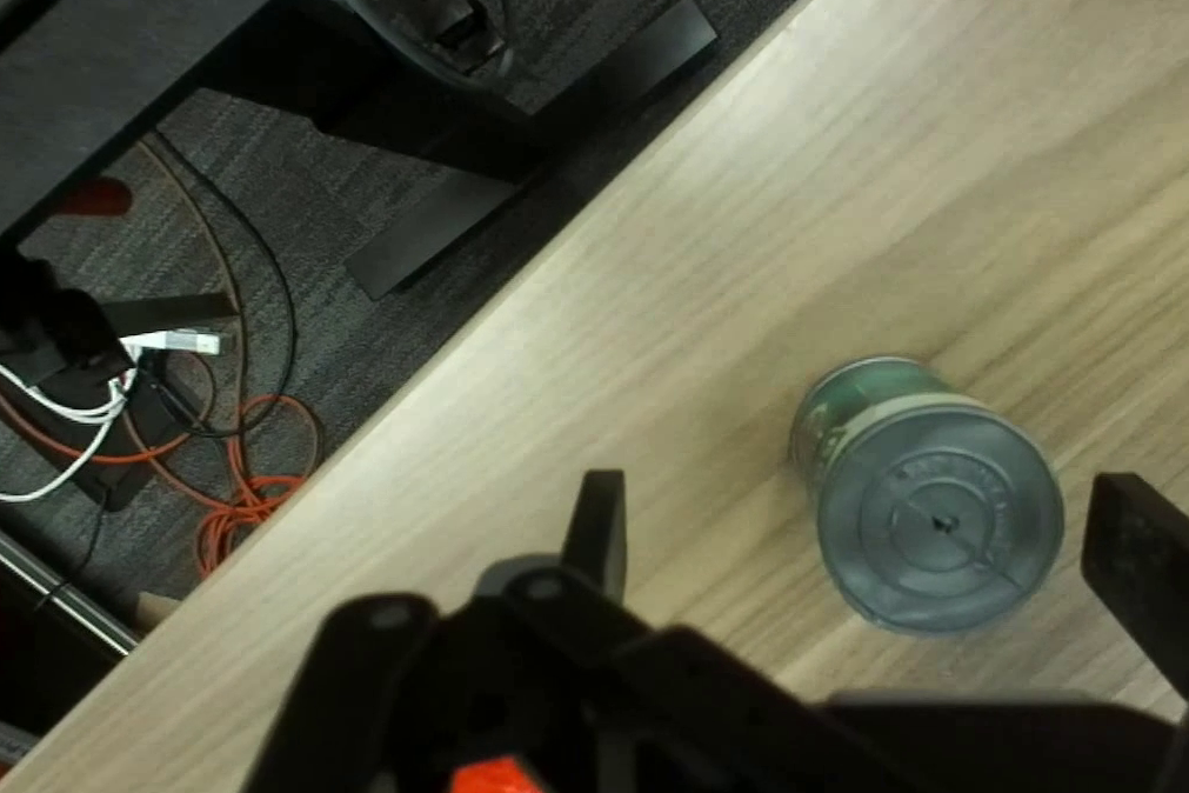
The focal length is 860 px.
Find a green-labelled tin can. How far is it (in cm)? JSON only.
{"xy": [924, 473], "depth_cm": 15.8}
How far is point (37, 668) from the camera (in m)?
1.332
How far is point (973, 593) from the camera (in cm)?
16.1
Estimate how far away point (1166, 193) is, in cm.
21.0
